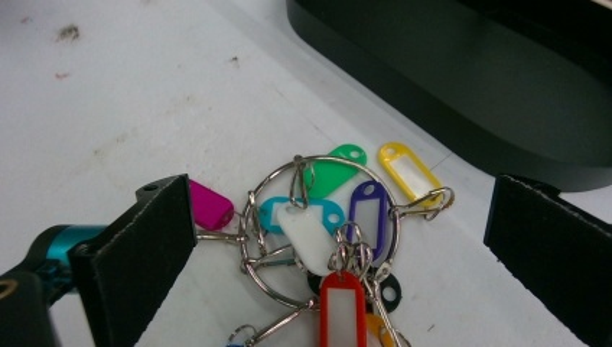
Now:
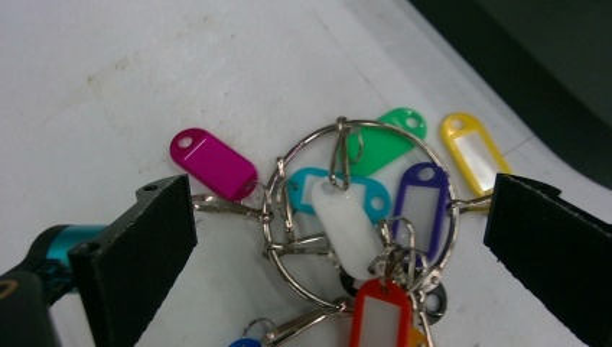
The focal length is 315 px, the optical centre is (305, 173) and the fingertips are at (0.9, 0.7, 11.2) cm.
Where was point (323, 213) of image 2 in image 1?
[288, 228]
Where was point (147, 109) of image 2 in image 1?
[143, 169]
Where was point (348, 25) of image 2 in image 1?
[299, 91]
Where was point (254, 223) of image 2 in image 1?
[233, 246]
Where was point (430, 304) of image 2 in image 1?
[388, 295]
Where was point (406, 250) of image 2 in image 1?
[356, 245]
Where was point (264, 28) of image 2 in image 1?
[234, 100]
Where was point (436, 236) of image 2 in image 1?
[381, 236]
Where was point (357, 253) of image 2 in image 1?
[318, 256]
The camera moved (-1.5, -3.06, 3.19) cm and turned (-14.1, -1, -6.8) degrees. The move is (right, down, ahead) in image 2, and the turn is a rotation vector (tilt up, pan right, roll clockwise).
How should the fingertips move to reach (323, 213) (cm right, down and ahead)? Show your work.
Same point in image 1: (288, 228)
Lens distortion: small
Without the rotation = (288, 228) rotated by (14.1, 1, 6.8) degrees = (292, 148)
Disparity in y = 148 - 213 = -65 px
Pixels from centre = 148 - 173 = -25 px
Depth = (focal length * move down - pixels from centre * move ahead) / disparity = (315 * (-3.06) - (-25) * 3.19) / (-65) = (-963.9 - (-79.75)) / (-65) = -884.15 / (-65) = 13.6 cm
Right of the camera = (x - centre x) * depth / focal length = (323 - 305) * 13.6 / 315 = 0.8 cm
Down from the camera = (y - centre y) * depth / focal length = (213 - 173) * 13.6 / 315 = 1.7 cm
From the fingertips = (right, down, depth) - fingertips = (0.8, 1.7, 13.6) - (0.9, 0.7, 11.2) = (-0.1, 1.0, 2.4) cm
Would closing now pinch that exact spot? no
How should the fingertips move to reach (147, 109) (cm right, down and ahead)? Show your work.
Same point in image 1: (143, 169)
Lens distortion: small
Without the rotation = (143, 169) rotated by (14.1, 1, 6.8) degrees = (150, 70)
Disparity in y = 70 - 109 = -39 px
Pixels from centre = 70 - 173 = -103 px
Depth = (focal length * move down - pixels from centre * move ahead) / disparity = (315 * (-3.06) - (-103) * 3.19) / (-39) = (-963.9 - (-328.57)) / (-39) = -635.33 / (-39) = 16.3 cm
Right of the camera = (x - centre x) * depth / focal length = (147 - 305) * 16.3 / 315 = -8.2 cm
Down from the camera = (y - centre y) * depth / focal length = (109 - 173) * 16.3 / 315 = -3.3 cm
From the fingertips = (right, down, depth) - fingertips = (-8.2, -3.3, 16.3) - (0.9, 0.7, 11.2) = (-9.1, -4.0, 5.1) cm
Would closing now pinch that exact spot? no
